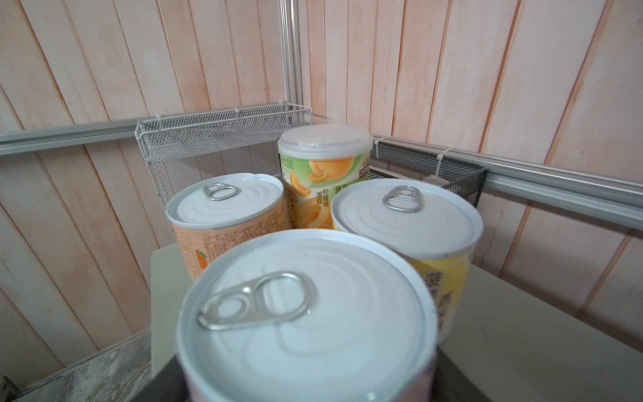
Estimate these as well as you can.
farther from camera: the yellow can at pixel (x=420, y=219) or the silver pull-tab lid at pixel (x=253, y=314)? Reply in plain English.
Checking the yellow can at pixel (x=420, y=219) against the silver pull-tab lid at pixel (x=253, y=314), the farther from the camera turns out to be the yellow can.
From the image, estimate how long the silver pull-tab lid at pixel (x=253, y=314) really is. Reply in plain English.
Measured end to end, the silver pull-tab lid at pixel (x=253, y=314) is approximately 3.8 centimeters.
